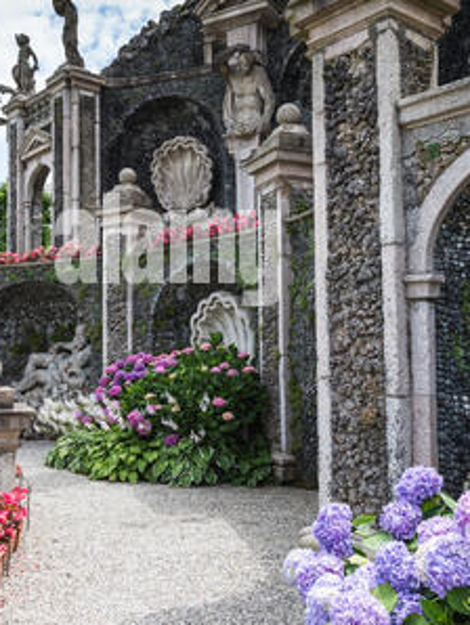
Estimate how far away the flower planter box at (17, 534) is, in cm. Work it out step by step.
Edges: (20, 519), (14, 552)
Physical span ≈ 25.3 cm
Apparent span = sqrt((20 - 14)^2 + (552 - 519)^2) = 34 px
Focal length ≈ 620 px
Depth = focal length * physical span / apparent span = 620 * 25.3 / 34 = 461.4 cm
